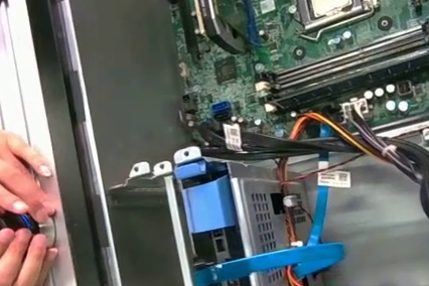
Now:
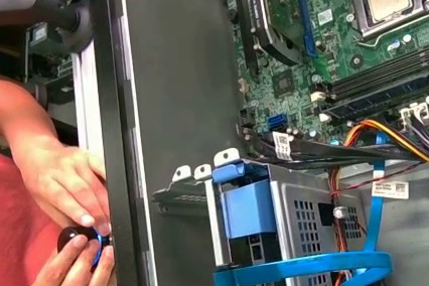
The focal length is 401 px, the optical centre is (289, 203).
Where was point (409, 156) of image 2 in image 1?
[351, 149]
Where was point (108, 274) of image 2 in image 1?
[39, 264]
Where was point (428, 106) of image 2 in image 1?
[367, 101]
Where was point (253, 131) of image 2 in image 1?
[196, 117]
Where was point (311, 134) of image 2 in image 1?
[256, 122]
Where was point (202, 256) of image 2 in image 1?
[157, 247]
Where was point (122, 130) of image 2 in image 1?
[72, 124]
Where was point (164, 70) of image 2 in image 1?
[108, 58]
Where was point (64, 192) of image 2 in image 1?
out of view
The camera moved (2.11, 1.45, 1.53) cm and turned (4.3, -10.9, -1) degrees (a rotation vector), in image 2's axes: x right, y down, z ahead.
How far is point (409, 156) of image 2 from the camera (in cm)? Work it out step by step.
Match in image 1: (351, 149)
Lens distortion: small
Without the rotation = (351, 149) rotated by (-4.3, 10.9, 1) degrees = (432, 179)
Parallax in x = 432 − 409 = 23 px
Pixels from centre = 432 − 289 = 143 px
Depth = (focal length × move right − pixels from centre × move ahead) ÷ parallax = (401 × 2.11 − 143 × 1.53) ÷ 23 = (846.11 − 218.79) ÷ 23 = 627.32 ÷ 23 = 27.3 cm
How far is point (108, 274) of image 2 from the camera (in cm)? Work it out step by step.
Match in image 1: (39, 264)
Lens distortion: small
Without the rotation = (39, 264) rotated by (-4.3, 10.9, 1) degrees = (131, 285)
Parallax in x = 131 − 108 = 23 px
Pixels from centre = 131 − 289 = -158 px
Depth = (focal length × move right − pixels from centre × move ahead) ÷ parallax = (401 × 2.11 − (-158) × 1.53) ÷ 23 = (846.11 − (-241.74)) ÷ 23 = 1087.85 ÷ 23 = 47.3 cm
